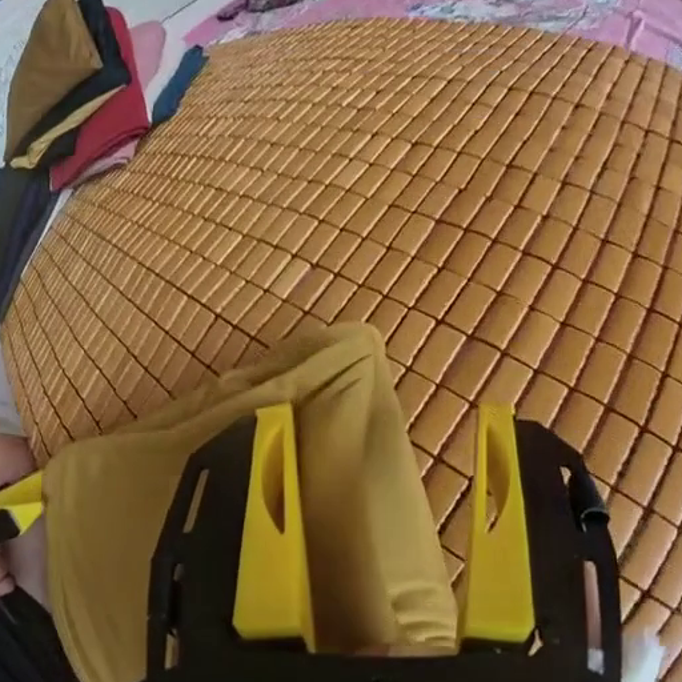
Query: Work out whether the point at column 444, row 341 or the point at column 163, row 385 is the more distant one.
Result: Farther: the point at column 163, row 385
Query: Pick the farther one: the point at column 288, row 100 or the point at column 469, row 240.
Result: I think the point at column 288, row 100.
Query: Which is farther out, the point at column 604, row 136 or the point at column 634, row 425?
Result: The more distant is the point at column 604, row 136.
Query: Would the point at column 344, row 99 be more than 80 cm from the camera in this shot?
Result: No.
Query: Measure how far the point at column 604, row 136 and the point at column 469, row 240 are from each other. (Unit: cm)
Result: Close to 19.2 cm.
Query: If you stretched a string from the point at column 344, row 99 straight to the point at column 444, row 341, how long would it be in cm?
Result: Somewhere around 36.0 cm.
